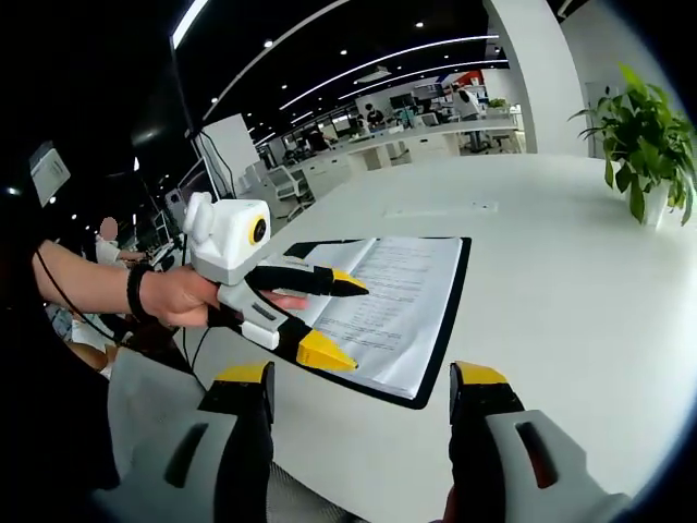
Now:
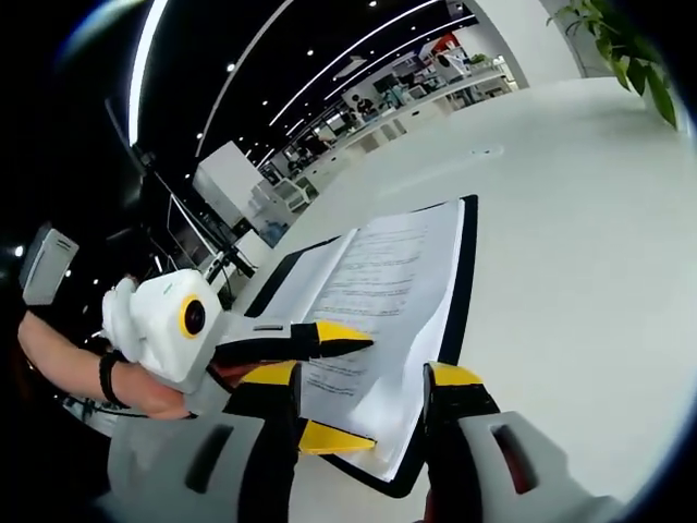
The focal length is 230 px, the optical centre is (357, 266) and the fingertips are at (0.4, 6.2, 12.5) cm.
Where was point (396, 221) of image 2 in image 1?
[409, 241]
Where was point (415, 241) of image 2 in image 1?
[424, 258]
